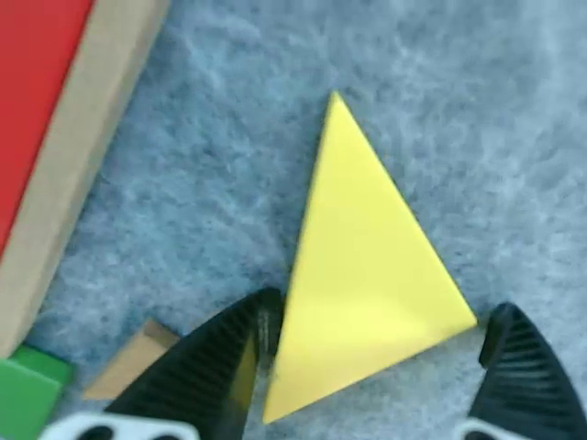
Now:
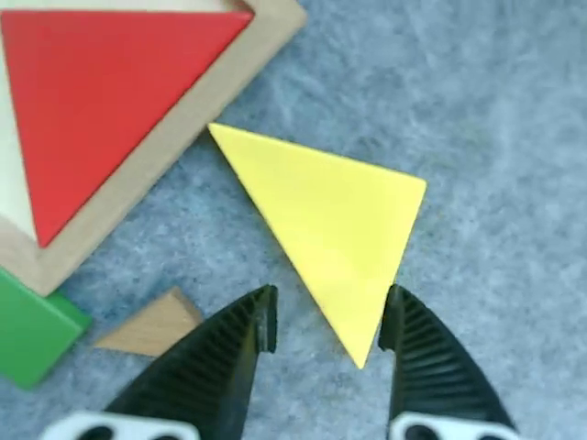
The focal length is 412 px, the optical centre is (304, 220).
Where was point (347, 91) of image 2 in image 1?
[293, 25]
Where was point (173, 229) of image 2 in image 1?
[125, 256]
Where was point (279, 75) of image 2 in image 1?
[189, 27]
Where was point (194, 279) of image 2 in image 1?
[169, 306]
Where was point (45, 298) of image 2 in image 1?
[11, 358]
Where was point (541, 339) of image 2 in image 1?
out of view
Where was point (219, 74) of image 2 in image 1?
[96, 50]
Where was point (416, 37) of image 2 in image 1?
out of view
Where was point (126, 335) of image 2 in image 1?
[107, 384]
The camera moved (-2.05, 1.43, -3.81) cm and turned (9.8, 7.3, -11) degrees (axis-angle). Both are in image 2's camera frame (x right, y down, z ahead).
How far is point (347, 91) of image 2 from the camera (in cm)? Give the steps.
Match in image 1: (293, 25)
Lens distortion: small
Corrected for the turn = (293, 25) rotated by (-9.8, -7.3, 11) degrees = (272, 101)
Parallax in x = 272 - 347 = -75 px
Pixels from centre = 272 - 304 = -32 px
Depth = (focal length * move right - pixels from centre * move ahead) / parallax = (412 * (-2.05) - (-32) * (-3.81)) / (-75) = (-844.6 - 121.92) / (-75) = -966.52 / (-75) = 12.9 cm
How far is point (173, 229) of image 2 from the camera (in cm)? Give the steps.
Match in image 1: (125, 256)
Lens distortion: small
Corrected for the turn = (125, 256) rotated by (-9.8, -7.3, 11) degrees = (42, 289)
Parallax in x = 42 - 173 = -131 px
Pixels from centre = 42 - 304 = -262 px
Depth = (focal length * move right - pixels from centre * move ahead) / parallax = (412 * (-2.05) - (-262) * (-3.81)) / (-131) = (-844.6 - 998.22) / (-131) = -1842.82 / (-131) = 14.1 cm
